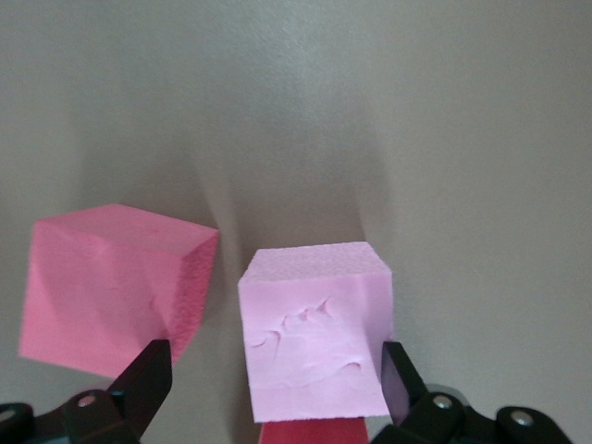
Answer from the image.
From the viewpoint, the surface at (166, 84) is farther than the surface at (368, 338) by approximately 4.2 cm.
With the surface at (57, 226) set to zero depth, the surface at (229, 34) sits at 4.2 cm.
Between the surface at (323, 353) and the surface at (352, 418), the one lying at greater depth is the surface at (352, 418).
Relative to the camera, the surface at (554, 387) sits at a depth of 20.7 cm.
